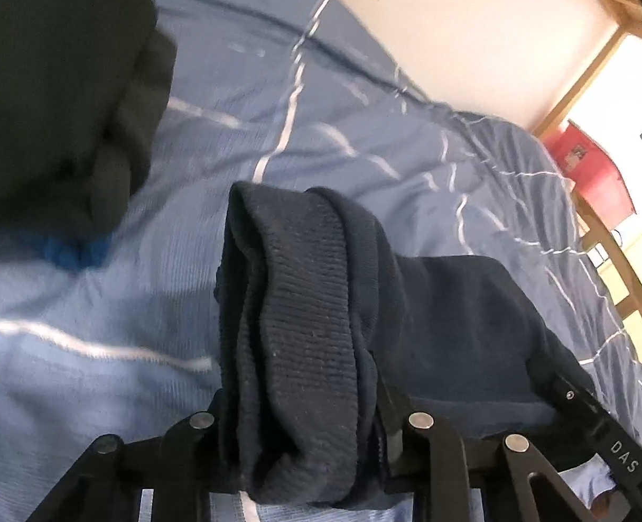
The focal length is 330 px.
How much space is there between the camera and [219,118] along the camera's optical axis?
1.011 ft

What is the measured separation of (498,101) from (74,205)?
1422 millimetres

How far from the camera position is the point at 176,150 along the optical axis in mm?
252

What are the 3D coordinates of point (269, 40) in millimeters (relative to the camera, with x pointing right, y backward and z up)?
(-98, -533, 438)

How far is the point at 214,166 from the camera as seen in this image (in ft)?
0.87

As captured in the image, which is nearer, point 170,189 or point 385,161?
point 170,189

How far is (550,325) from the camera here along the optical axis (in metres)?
0.43

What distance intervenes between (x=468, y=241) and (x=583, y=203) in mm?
884

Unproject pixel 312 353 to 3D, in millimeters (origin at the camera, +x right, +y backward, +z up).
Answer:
(-2, -80, -23)

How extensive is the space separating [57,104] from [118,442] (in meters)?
0.12

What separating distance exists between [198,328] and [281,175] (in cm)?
18.3

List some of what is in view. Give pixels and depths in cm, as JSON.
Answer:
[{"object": "dark navy pants", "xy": [304, 341], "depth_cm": 8.1}, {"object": "blue checked duvet", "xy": [366, 120], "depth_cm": 43.5}]

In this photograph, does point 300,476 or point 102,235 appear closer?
point 300,476

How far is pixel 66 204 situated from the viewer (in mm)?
112

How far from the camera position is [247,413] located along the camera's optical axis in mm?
71

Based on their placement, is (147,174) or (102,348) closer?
(102,348)

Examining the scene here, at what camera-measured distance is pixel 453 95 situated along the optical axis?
1.06 m

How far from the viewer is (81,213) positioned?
119mm
